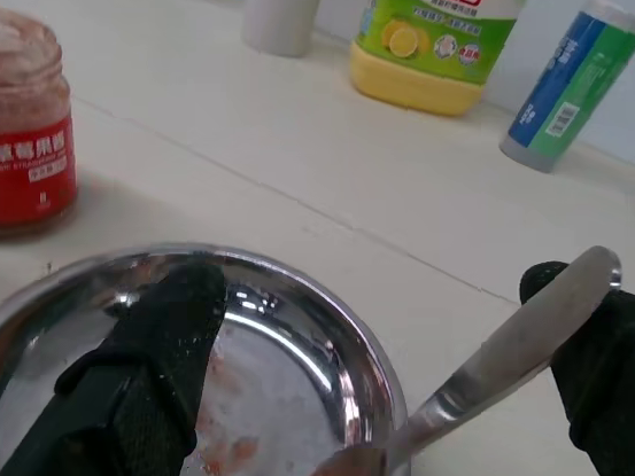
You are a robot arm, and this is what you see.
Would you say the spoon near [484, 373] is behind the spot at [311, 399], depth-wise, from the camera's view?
no
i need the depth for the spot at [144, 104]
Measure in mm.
Its depth is about 333 mm.
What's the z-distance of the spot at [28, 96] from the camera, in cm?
Looks like 17.9 cm.
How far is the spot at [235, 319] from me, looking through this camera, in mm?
Roughly 194 mm from the viewpoint.
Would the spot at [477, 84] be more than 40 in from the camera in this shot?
no
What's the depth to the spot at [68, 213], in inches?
Estimated at 8.9 in.
